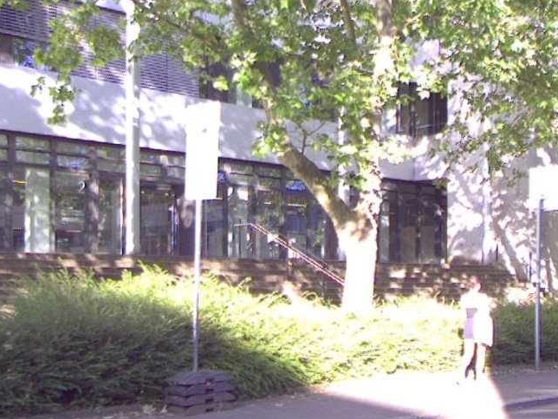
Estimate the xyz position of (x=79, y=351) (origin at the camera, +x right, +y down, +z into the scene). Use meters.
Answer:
(-2.22, 1.51, 9.39)

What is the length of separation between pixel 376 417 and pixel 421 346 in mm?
3905

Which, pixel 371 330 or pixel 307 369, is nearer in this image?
pixel 307 369

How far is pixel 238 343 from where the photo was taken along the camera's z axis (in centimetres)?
1103

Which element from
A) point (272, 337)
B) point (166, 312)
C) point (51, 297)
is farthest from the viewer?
point (272, 337)

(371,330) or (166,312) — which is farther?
(371,330)

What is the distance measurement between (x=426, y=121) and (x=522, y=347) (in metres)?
21.7

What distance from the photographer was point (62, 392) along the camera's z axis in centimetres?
932

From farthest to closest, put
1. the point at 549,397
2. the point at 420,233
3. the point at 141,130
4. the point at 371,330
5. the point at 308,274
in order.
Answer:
the point at 420,233
the point at 141,130
the point at 308,274
the point at 371,330
the point at 549,397

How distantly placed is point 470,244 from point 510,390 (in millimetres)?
20256

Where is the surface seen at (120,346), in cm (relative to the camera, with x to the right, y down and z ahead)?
(-182, 150, 965)

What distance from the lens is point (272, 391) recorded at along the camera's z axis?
11131 millimetres

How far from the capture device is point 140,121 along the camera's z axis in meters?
25.4

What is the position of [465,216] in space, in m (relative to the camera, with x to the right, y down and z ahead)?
(6.89, 0.28, 32.30)

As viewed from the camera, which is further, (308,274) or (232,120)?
(232,120)

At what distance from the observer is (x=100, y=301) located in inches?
401

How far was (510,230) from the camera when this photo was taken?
31139mm

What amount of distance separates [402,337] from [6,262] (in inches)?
345

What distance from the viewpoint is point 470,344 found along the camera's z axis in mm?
12990

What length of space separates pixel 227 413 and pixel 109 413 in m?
1.33

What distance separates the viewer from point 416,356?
13283 mm

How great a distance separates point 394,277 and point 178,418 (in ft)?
54.0

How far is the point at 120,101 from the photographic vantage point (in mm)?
25025
